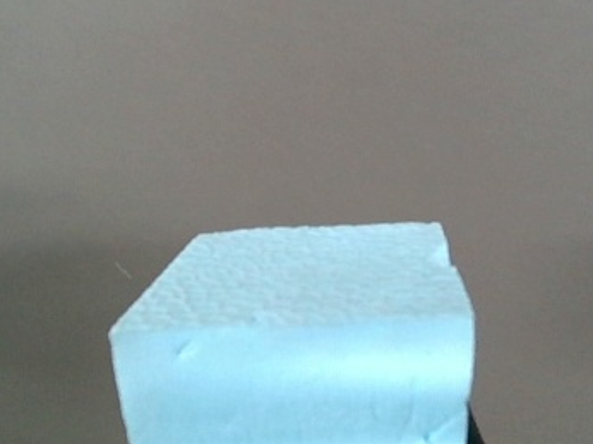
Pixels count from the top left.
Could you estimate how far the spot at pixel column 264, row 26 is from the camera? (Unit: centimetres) 48.2 centimetres
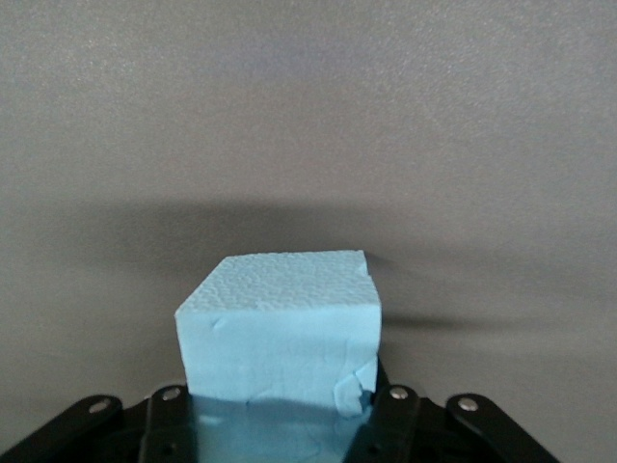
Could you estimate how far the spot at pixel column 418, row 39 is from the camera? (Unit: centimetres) 13.9 centimetres
